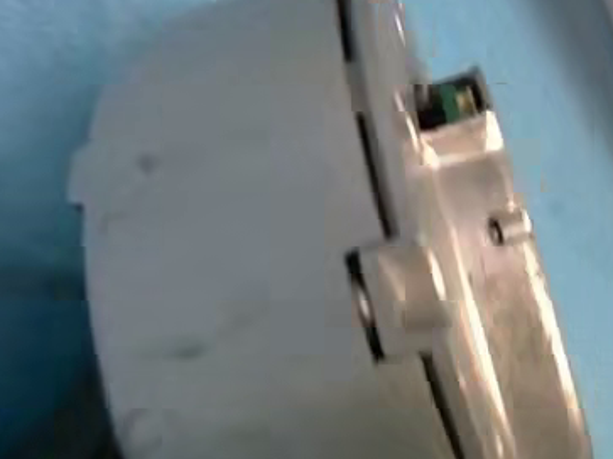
Prompt: Let me know the depth of the surface at (x=392, y=179). Report lengths in millimeters.
Response: 61

Prompt: what is distance of the housing located at (x=228, y=343) to the camera
Report lengths in millimeters.
Response: 61

Prompt: Which is nearer to the camera, would you say: the surface at (x=132, y=345) or the surface at (x=142, y=0)?
Response: surface at (x=132, y=345)

Prompt: what depth is the surface at (x=304, y=71) at
Report lengths in millimeters.
Response: 67

Prompt: Seen from the camera, which is farther off, the surface at (x=505, y=233) or the surface at (x=120, y=24)?
Response: surface at (x=120, y=24)

